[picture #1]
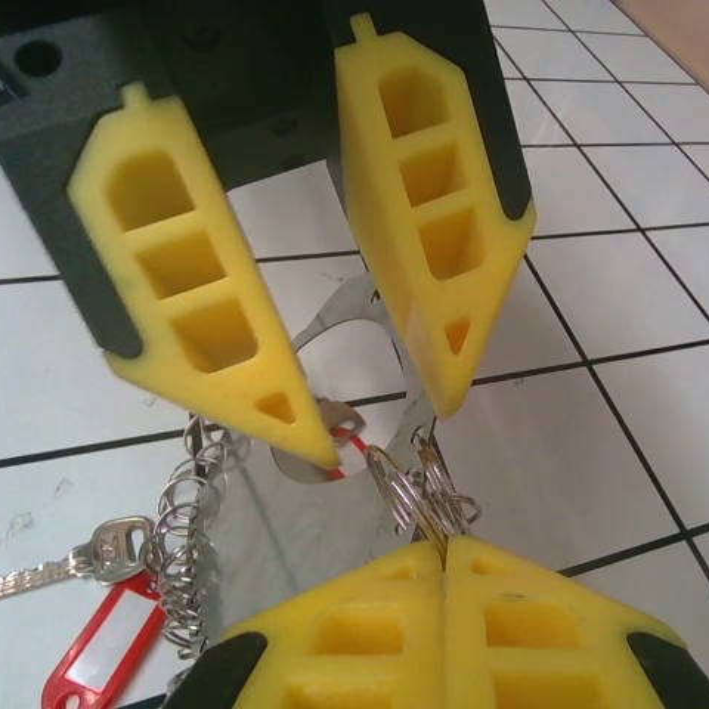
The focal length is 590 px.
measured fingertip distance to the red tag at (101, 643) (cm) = 16.4
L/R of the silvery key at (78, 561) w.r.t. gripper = left
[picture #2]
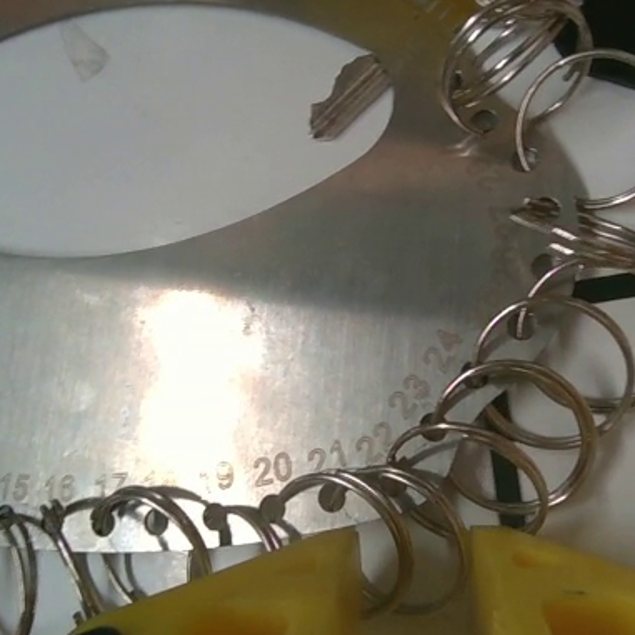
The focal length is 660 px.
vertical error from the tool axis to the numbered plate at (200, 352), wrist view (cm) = 1.8 up
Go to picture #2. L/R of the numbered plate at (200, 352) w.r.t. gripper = left
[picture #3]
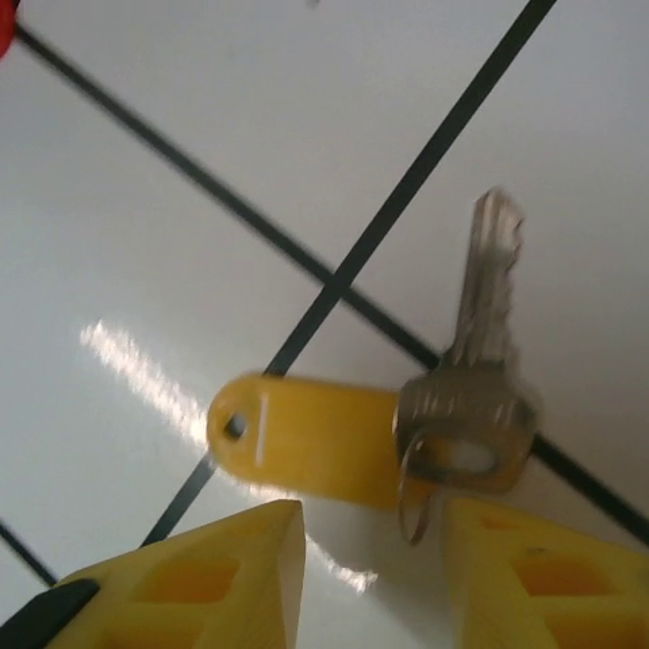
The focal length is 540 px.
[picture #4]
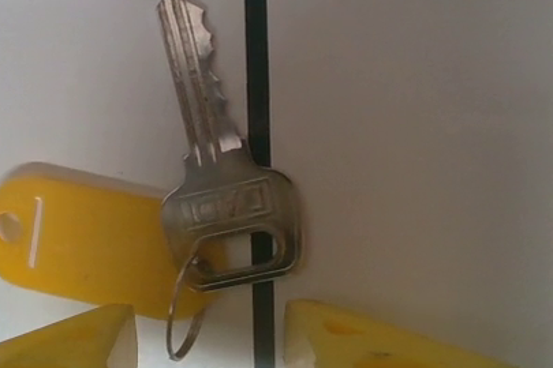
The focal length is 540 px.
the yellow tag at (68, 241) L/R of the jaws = left
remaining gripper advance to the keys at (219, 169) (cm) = 1.6
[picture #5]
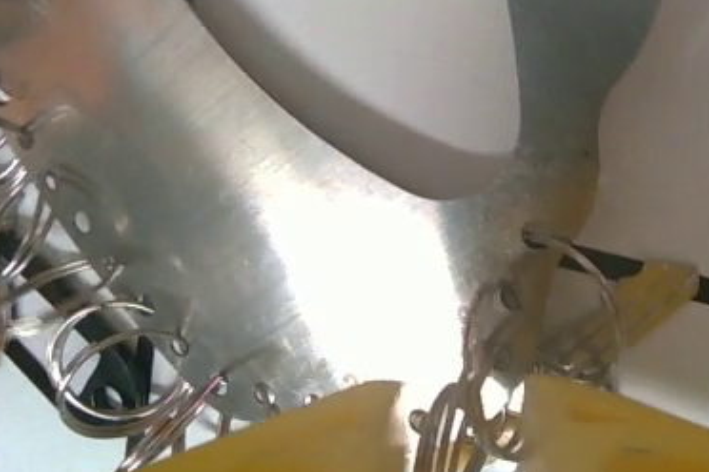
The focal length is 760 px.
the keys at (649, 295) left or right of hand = right
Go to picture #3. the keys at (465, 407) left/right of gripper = right
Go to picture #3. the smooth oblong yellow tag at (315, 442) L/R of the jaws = left
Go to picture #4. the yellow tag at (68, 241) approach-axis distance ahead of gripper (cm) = 1.5
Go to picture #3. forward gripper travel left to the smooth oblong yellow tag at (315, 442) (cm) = 1.6
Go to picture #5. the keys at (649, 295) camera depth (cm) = 10.9
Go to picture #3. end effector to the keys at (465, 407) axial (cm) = 1.3
